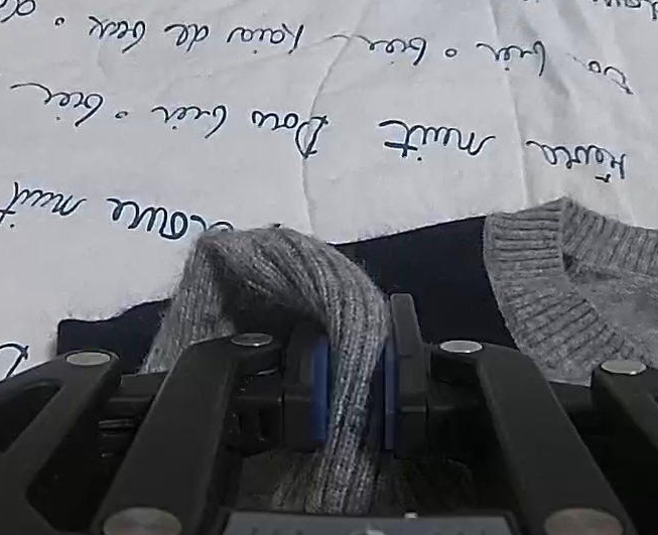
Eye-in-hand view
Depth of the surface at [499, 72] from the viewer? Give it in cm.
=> ~33.2 cm
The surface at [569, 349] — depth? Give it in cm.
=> ~22.8 cm
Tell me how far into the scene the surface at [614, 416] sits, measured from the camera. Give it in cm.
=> ~8.9 cm
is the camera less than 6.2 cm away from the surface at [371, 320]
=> no
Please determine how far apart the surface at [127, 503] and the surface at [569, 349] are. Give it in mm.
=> ~186 mm
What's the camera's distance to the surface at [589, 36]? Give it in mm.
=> ~346 mm
